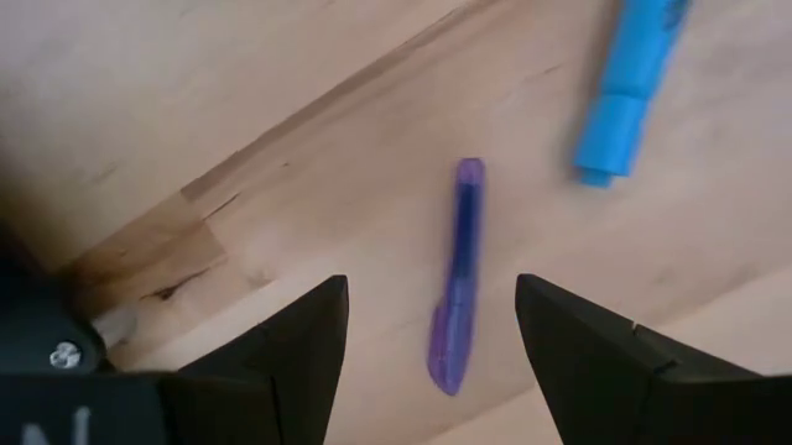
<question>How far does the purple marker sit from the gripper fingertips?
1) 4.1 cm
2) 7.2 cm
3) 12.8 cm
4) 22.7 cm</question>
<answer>1)</answer>
